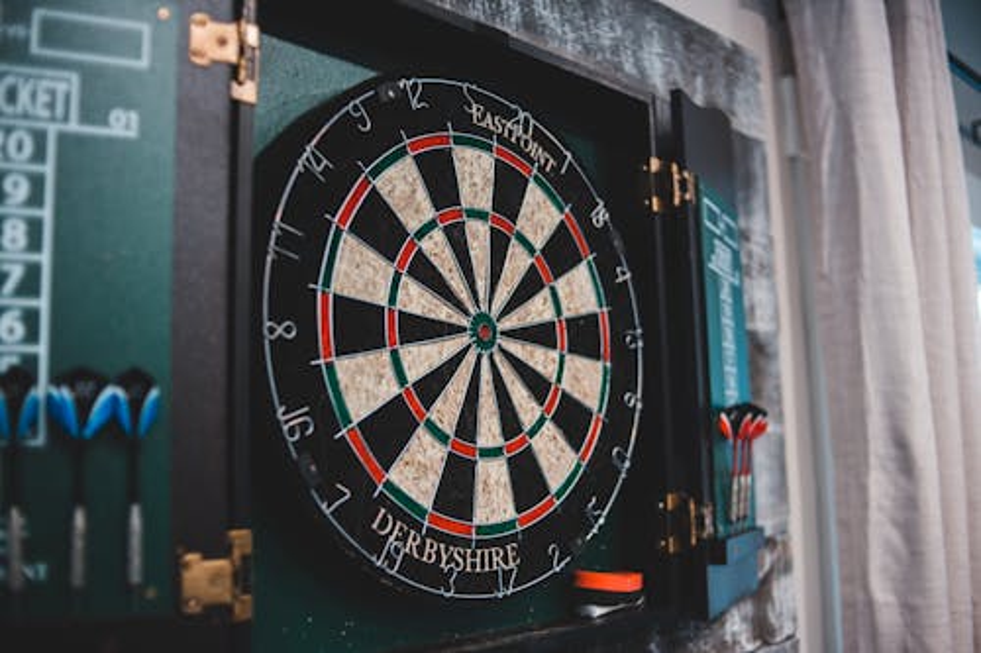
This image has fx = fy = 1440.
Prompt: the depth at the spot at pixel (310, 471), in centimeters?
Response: Its depth is about 105.2 centimeters.

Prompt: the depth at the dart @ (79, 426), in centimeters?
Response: Its depth is about 90.5 centimeters.

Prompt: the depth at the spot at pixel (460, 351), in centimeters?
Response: Its depth is about 119.8 centimeters.

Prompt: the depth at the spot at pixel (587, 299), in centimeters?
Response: Its depth is about 133.3 centimeters.

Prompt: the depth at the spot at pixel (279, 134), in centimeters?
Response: Its depth is about 109.5 centimeters.

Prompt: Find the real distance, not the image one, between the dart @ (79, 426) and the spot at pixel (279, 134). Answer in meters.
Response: I'd say 0.299 meters.

